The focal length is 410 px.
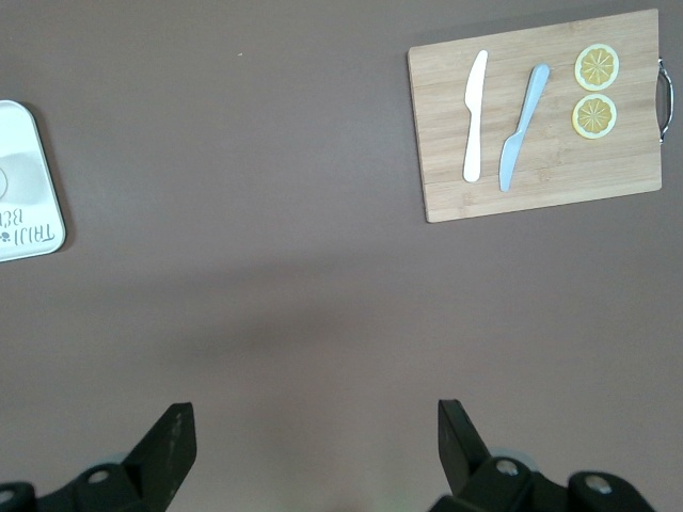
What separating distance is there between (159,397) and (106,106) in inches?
17.52

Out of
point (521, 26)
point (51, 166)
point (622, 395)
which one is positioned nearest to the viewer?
point (521, 26)

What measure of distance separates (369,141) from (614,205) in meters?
0.36

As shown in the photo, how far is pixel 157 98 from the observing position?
0.58 meters

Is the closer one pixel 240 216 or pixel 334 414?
pixel 240 216

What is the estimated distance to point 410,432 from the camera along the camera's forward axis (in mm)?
652

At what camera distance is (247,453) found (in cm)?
66.2

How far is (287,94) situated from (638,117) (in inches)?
19.13

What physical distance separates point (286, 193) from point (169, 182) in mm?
172

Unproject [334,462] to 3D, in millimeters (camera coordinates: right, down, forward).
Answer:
(-15, 330, 662)

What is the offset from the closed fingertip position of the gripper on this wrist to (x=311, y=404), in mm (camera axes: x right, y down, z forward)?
(-41, 171, 483)

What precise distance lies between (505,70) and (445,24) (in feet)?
0.34

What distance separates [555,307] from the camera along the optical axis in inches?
24.25

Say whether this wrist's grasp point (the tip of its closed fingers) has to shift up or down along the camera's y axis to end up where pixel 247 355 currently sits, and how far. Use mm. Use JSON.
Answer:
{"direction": "down", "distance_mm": 92}

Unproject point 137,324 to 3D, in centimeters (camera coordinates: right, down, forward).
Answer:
(-31.8, 10.3, 63.2)

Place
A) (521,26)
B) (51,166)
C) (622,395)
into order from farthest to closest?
(622,395) > (51,166) > (521,26)

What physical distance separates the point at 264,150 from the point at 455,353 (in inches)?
16.31

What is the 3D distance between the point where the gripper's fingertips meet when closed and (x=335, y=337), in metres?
0.47

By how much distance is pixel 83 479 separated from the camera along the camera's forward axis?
0.331 ft

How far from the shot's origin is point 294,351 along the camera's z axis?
2.080 ft

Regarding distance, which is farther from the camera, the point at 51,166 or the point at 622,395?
the point at 622,395

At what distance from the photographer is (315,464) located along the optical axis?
66.3cm

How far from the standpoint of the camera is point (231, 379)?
643mm

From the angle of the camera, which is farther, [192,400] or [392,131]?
[192,400]

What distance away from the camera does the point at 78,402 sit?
0.65m

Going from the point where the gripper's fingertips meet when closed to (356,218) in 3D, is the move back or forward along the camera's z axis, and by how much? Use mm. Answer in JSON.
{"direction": "forward", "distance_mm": 437}

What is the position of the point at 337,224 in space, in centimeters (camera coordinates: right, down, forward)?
(-0.9, -4.8, 60.3)
